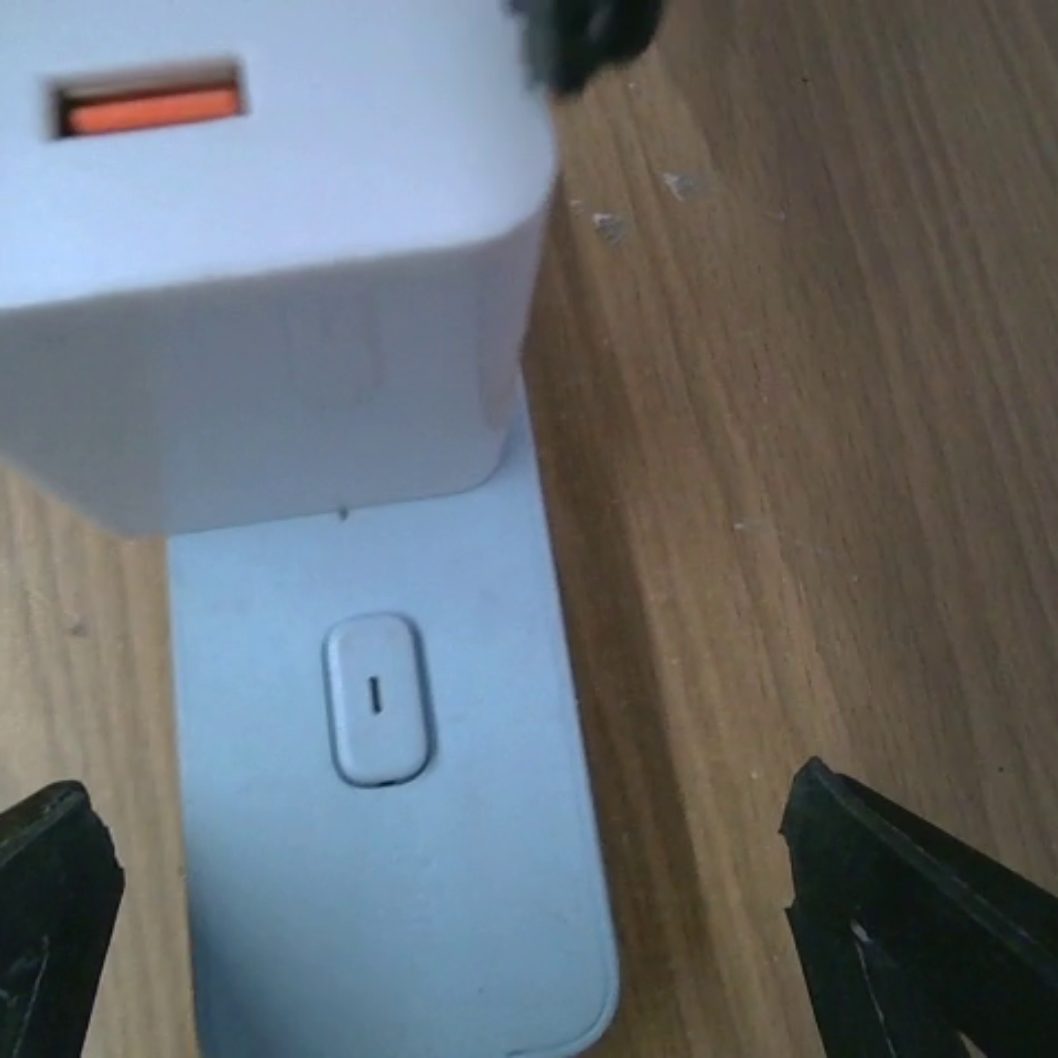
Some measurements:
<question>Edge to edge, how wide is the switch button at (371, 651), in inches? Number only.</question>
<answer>0.4</answer>
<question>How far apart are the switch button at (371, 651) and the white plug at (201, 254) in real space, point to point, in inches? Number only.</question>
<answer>2.0</answer>
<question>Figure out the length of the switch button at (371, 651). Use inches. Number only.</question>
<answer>0.7</answer>
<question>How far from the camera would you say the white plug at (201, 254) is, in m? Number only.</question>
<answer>0.051</answer>
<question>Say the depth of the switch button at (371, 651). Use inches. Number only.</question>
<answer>3.7</answer>
